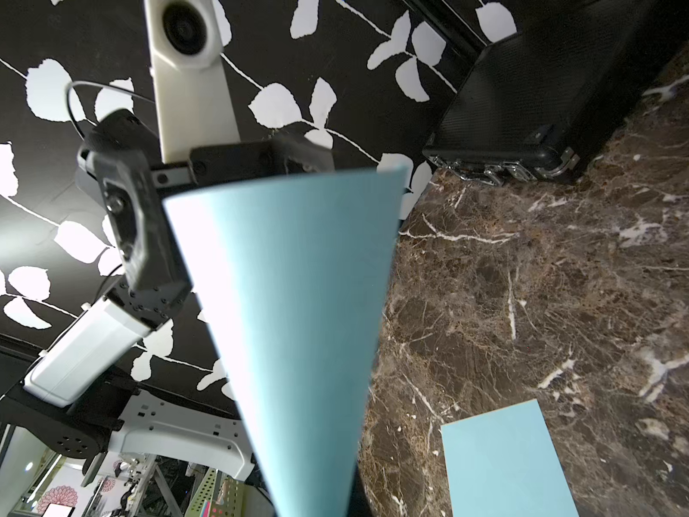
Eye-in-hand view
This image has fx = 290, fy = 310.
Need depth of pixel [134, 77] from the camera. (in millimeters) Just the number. 511
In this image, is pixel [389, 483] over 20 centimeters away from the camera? Yes
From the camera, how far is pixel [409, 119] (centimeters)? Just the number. 65.7
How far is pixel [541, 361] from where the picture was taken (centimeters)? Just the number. 31.0
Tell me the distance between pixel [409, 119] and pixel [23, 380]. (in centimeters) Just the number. 73.6
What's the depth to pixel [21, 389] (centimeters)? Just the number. 27.0
